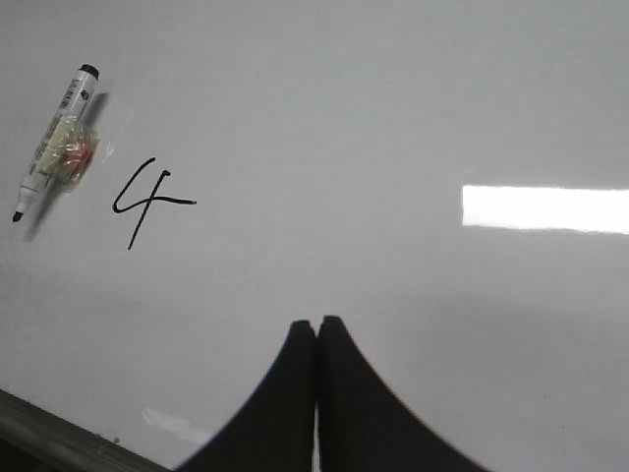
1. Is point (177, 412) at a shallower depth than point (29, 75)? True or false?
true
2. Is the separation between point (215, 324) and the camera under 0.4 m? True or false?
true
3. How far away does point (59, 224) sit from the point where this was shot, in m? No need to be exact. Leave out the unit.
0.36
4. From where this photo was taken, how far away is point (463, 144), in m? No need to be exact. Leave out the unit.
0.25
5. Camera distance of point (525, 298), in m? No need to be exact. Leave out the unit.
0.21
